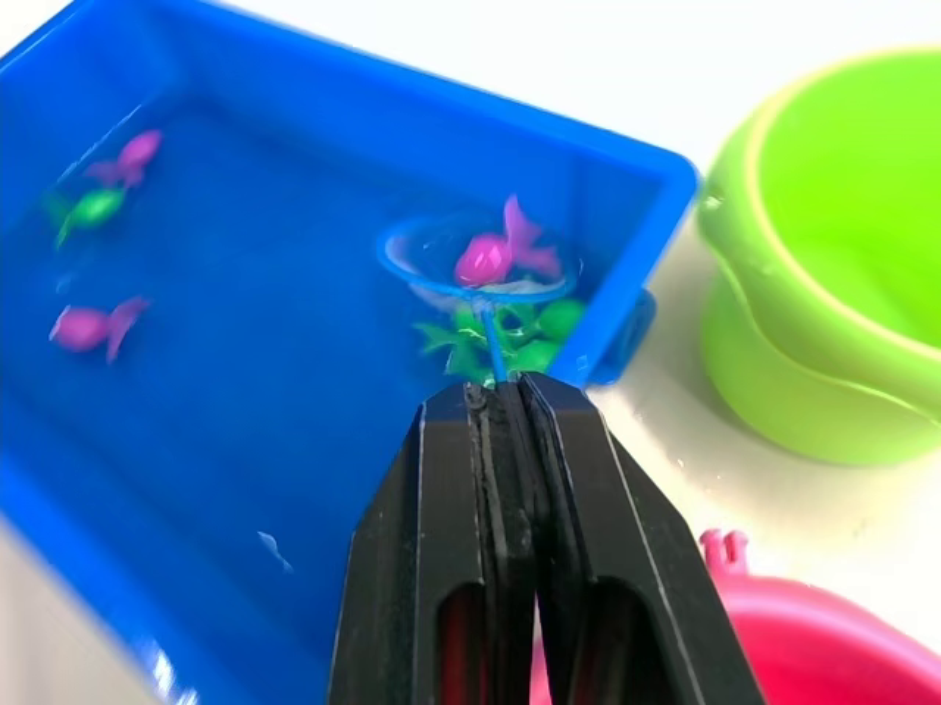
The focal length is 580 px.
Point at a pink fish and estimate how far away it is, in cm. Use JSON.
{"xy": [488, 260], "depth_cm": 21.6}
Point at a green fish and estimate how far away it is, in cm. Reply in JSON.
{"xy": [96, 206], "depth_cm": 27.5}
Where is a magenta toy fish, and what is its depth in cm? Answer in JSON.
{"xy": [80, 329], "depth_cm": 24.0}
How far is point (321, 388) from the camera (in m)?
0.217
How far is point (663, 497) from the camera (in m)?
0.064
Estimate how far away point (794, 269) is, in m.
0.127
